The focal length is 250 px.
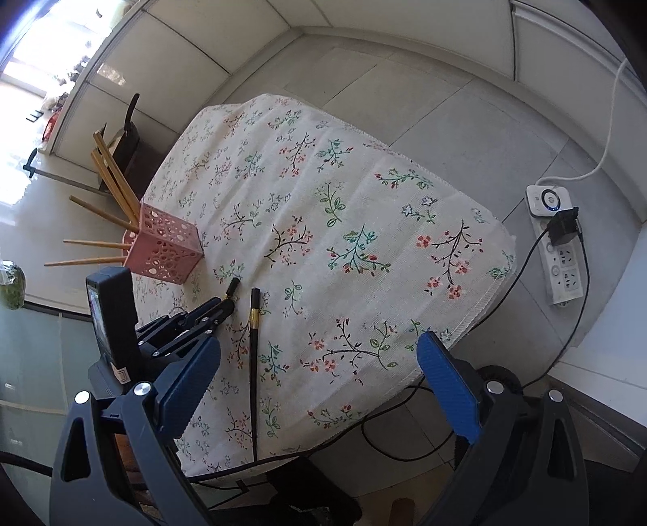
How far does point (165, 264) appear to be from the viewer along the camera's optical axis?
287mm

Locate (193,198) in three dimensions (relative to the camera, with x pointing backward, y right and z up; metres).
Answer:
(-0.371, -0.213, 0.117)

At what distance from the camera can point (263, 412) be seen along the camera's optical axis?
215 mm

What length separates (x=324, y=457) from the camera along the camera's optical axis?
1.380ft

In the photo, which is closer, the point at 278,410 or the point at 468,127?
the point at 278,410

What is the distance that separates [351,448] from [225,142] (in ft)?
2.035

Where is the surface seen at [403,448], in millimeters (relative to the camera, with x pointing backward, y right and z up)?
(-356, 157, -338)

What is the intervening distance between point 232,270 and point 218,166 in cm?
19.3

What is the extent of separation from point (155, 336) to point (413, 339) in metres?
0.238

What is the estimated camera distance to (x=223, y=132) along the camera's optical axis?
1.225ft

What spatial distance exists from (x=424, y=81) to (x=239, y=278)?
26.65 inches

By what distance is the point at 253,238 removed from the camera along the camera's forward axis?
26.9 centimetres

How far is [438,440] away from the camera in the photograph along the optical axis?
330mm

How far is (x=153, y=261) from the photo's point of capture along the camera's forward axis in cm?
27.1

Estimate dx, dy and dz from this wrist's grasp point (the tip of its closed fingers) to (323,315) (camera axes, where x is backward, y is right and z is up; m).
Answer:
(-0.078, 0.002, -0.004)

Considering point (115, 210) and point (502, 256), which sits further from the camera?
point (115, 210)

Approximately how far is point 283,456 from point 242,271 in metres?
0.208

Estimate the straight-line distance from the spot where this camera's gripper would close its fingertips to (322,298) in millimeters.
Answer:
82

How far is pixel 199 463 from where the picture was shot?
24.6 centimetres

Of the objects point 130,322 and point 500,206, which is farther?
point 500,206

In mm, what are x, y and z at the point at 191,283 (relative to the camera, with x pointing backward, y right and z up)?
(-318, -180, -22)

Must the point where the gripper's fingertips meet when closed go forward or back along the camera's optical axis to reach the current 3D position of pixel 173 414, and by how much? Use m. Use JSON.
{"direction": "back", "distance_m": 0.067}

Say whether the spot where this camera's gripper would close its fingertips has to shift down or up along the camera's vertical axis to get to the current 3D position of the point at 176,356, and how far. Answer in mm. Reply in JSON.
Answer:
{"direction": "down", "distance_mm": 34}

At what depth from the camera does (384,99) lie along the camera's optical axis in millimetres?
541

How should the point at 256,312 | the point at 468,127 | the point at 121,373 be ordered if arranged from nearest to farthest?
1. the point at 121,373
2. the point at 256,312
3. the point at 468,127

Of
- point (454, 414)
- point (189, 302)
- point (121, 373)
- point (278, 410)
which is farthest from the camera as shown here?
point (189, 302)

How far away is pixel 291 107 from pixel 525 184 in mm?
445
